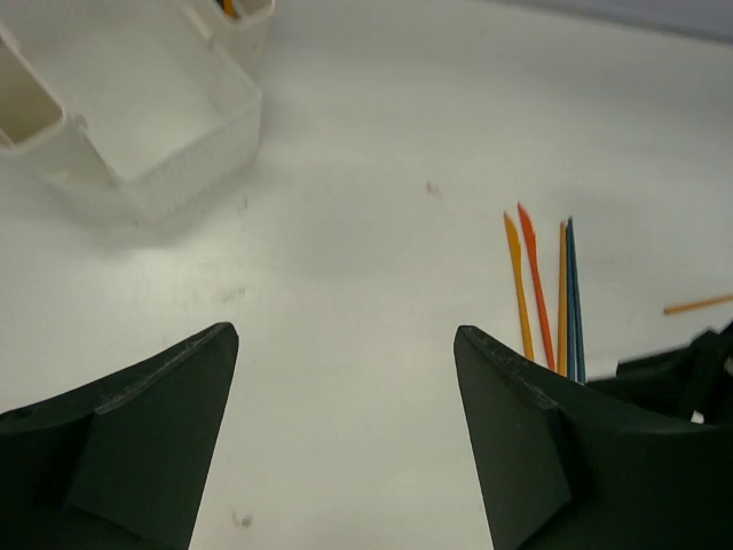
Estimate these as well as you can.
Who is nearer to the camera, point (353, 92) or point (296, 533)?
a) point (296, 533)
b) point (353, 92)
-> a)
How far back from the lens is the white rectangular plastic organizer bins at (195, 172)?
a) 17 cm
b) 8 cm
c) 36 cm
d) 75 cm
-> c)
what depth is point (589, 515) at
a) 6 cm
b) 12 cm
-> a)
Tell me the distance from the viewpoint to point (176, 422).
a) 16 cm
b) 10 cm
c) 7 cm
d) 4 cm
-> b)
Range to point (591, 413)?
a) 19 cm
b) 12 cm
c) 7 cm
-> c)
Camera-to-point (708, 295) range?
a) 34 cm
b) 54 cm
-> b)
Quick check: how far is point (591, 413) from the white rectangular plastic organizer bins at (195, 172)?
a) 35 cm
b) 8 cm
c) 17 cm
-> a)
